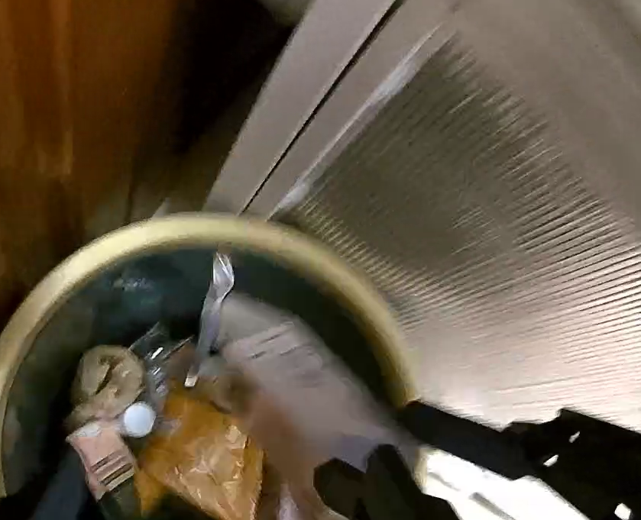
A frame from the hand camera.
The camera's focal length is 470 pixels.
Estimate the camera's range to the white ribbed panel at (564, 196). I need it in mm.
128 mm.
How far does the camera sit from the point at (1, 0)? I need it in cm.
8 cm.
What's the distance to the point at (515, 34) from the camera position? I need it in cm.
10 cm.
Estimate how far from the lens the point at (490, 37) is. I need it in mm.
102 mm.
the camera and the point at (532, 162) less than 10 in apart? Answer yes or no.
Yes.
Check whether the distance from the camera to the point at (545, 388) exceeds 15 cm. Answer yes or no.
Yes.
